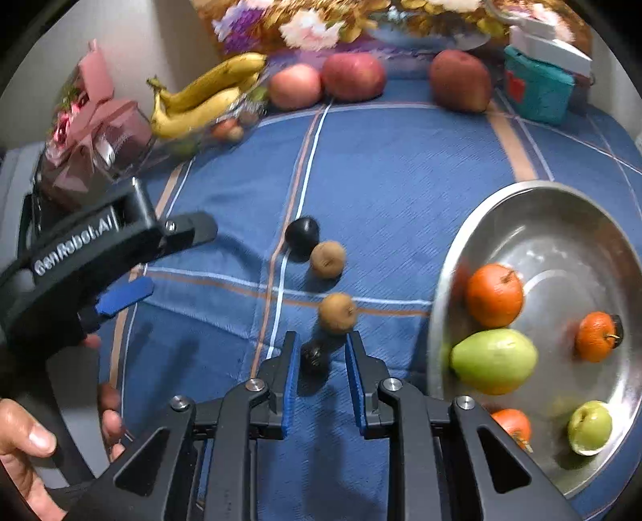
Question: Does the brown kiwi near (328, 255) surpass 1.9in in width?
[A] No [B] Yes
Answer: A

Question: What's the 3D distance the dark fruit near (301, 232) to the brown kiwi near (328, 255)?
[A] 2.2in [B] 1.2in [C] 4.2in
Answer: B

